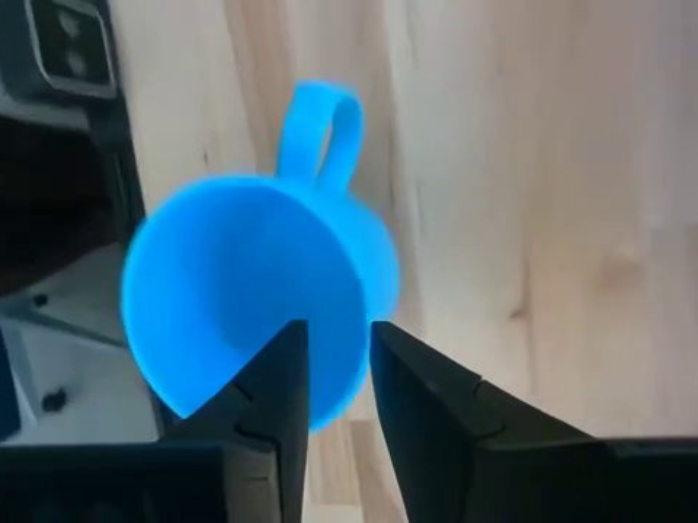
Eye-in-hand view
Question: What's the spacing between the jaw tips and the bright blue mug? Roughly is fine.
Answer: 12 cm

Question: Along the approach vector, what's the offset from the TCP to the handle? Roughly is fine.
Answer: 6 cm

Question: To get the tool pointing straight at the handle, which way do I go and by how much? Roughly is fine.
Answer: left: 0 cm and up: 5 cm

